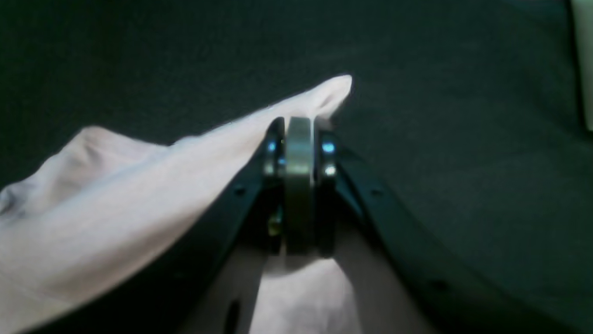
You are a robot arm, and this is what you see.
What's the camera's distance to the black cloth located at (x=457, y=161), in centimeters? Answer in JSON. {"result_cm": 22.7}
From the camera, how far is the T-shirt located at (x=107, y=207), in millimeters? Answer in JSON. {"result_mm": 173}
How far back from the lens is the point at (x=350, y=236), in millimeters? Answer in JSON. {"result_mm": 85}
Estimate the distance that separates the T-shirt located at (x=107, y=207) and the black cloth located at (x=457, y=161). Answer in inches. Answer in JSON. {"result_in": 8.8}
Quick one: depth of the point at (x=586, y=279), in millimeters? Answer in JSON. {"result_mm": 235}
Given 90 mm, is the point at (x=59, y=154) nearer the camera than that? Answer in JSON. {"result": false}
